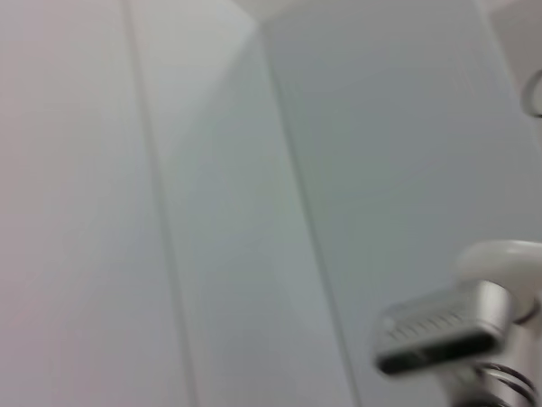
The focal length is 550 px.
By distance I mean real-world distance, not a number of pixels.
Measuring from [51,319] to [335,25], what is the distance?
0.76 metres

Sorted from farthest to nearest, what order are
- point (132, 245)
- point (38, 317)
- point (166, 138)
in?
point (166, 138) → point (132, 245) → point (38, 317)

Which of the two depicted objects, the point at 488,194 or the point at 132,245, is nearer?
the point at 132,245

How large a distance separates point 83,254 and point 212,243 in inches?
8.55

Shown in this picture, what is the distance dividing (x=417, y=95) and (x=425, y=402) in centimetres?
48.7

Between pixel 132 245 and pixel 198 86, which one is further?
pixel 198 86

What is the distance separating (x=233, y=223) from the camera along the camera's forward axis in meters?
0.78

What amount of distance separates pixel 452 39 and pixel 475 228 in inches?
12.35

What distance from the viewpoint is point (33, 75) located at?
54.3cm

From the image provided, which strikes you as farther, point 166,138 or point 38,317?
point 166,138

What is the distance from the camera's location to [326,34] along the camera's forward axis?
1031 millimetres

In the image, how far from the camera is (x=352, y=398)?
88.0 centimetres

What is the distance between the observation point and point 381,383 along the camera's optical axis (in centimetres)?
86.9

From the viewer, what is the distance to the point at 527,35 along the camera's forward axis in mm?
1587

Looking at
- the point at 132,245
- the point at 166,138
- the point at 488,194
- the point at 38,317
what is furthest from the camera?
the point at 488,194

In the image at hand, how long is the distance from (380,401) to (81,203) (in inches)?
22.51

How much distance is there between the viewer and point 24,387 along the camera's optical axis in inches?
16.95

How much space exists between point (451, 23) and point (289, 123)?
0.33 m

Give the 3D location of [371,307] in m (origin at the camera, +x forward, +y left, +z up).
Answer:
(0.901, -0.163, -0.170)

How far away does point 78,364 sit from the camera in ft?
1.57

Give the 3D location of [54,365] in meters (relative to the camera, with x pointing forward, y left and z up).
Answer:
(0.459, 0.179, -0.134)

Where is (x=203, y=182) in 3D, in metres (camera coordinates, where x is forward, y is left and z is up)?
(0.746, 0.092, 0.028)

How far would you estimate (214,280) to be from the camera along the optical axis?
0.69 m
